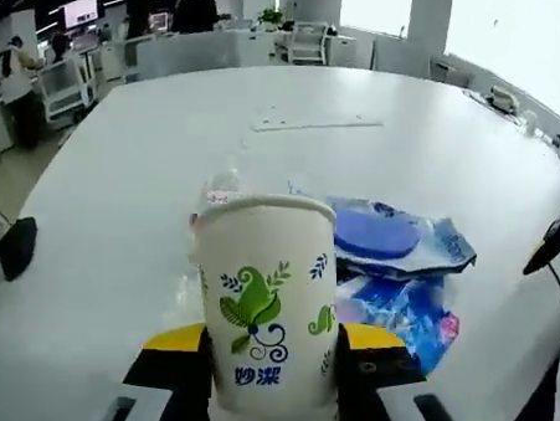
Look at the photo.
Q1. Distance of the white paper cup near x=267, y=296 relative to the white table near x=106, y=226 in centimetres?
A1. 28.9

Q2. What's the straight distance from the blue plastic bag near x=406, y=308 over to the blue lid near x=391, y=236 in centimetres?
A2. 9.1

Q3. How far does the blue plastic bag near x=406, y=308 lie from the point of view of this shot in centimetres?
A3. 18.1

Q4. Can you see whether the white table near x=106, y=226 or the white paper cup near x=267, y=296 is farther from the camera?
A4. white table

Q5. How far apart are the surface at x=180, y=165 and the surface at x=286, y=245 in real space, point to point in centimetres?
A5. 34.0

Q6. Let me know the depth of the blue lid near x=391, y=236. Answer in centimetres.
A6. 25.6

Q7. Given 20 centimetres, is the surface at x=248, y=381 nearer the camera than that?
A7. yes

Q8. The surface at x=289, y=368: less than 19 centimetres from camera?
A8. yes

